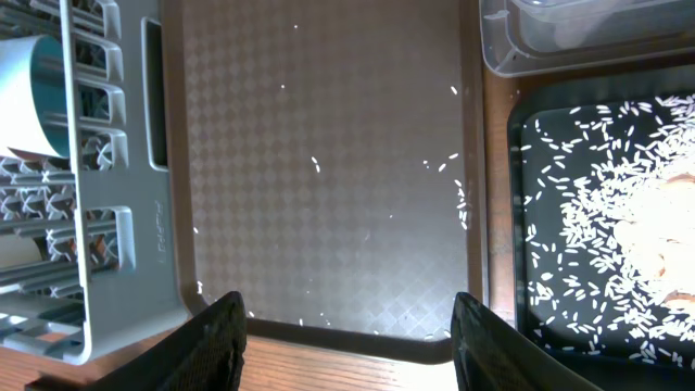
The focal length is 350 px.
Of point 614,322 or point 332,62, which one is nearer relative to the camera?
point 614,322

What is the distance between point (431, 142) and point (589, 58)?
0.111 m

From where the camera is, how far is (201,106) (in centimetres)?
35.2

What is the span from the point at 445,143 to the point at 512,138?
45 mm

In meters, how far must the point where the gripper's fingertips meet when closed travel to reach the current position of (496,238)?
0.191

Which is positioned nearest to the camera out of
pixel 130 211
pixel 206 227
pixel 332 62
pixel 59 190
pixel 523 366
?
pixel 523 366

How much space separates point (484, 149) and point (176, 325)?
343mm

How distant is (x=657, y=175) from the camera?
214 mm

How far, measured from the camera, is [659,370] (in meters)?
0.218

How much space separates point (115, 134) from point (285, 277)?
7.92 inches

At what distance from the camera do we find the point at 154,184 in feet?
1.125

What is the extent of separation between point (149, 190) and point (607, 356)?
393 millimetres

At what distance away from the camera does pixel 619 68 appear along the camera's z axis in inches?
8.62

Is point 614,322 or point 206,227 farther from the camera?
point 206,227

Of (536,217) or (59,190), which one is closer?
(536,217)

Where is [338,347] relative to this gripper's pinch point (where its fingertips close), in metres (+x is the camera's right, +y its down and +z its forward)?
(-0.005, 0.097, 0.207)

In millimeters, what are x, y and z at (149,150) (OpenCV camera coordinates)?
(-189, -42, 340)

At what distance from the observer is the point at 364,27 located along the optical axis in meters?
0.283

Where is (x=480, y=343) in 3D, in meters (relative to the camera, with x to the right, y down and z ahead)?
(0.031, 0.034, 0.080)

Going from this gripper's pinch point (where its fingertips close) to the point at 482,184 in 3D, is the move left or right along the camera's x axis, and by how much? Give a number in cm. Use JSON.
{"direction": "right", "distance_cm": 10.0}

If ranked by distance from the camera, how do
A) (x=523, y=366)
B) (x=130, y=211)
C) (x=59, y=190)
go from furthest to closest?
(x=59, y=190) > (x=130, y=211) > (x=523, y=366)

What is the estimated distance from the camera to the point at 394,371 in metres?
0.287

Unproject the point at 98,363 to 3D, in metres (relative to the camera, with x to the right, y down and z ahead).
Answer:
(-0.315, 0.217, 0.445)

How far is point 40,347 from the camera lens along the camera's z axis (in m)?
0.325

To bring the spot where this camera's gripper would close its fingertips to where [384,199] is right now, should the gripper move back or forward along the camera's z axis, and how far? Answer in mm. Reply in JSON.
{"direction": "forward", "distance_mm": 188}

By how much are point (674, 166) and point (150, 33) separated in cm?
43.6

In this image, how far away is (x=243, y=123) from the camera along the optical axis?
13.14 inches
